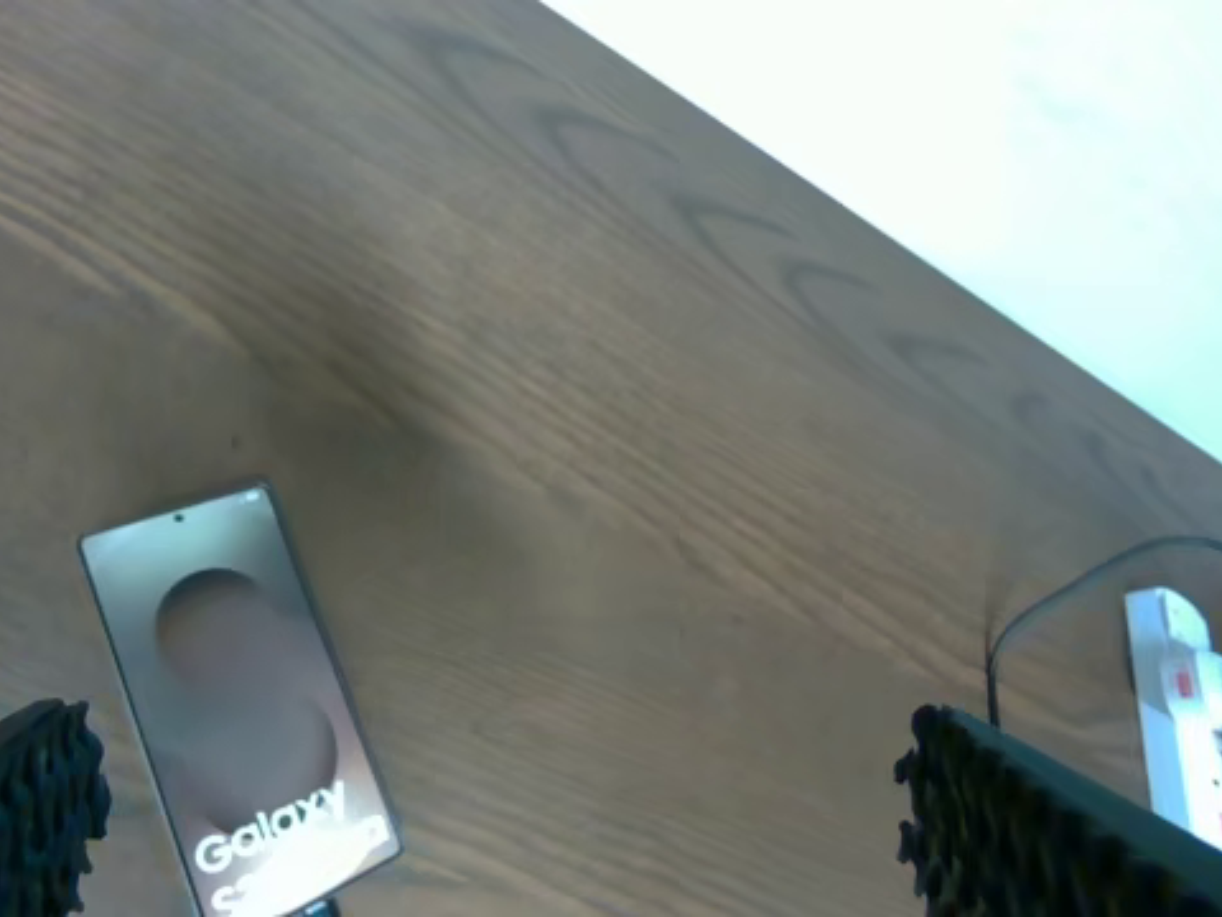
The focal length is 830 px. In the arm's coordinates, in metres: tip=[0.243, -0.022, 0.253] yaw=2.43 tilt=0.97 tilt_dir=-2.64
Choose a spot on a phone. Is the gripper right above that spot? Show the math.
Phone: pixel (276, 806)
Spot straight below the gripper: (201, 802)
Error right in the image ≈ 0.028 m
Error up in the image ≈ -0.001 m
Image right, in the arm's axes = (cos(yaw), sin(yaw)) = (cos(2.43), sin(2.43)) = (-0.757, 0.653)
Image up, in the arm's axes = (-sin(yaw), cos(yaw)) = (-0.653, -0.757)
Move = error right · image right + error up · image up = 0.028 · (-0.757, 0.653) + (-0.001) · (-0.653, -0.757) = (-0.021, 0.019) m
Goal = tip + move = (0.243, -0.022) + (-0.021, 0.019) = (0.222, -0.003) m
Length of the move = √((-0.021)² + 0.019²) = 0.028 m
Lined up (within 0.02 m)? 0.028 ≥ 0.02, so no
